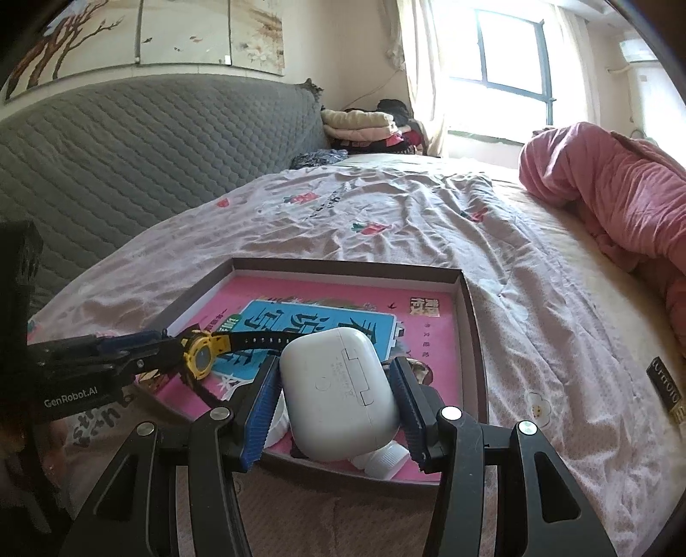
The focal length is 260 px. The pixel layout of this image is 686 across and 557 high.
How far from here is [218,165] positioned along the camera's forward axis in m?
0.858

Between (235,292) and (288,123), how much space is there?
4.327ft

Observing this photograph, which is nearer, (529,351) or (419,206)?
(529,351)

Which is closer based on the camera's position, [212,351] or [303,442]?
[303,442]

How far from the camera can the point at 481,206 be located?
0.492 m

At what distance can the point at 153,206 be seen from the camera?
24.99 inches

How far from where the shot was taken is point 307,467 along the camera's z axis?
111mm

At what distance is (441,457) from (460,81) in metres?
3.675

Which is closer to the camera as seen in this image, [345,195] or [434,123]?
[345,195]

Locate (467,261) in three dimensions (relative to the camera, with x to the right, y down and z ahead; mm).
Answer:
(182, -46, 340)

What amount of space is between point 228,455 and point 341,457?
1.68 inches

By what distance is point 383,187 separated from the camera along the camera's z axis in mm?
654

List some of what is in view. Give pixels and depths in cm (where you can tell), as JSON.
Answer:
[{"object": "small dark box", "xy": [666, 387]}, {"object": "white earbud case", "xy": [338, 390], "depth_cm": 9.7}]

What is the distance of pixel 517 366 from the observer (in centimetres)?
17.8

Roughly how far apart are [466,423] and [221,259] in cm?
41.8

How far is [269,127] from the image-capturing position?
3.598ft

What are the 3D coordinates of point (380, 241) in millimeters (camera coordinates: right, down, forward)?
(66, -82, 407)

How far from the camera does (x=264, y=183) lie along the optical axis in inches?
31.32
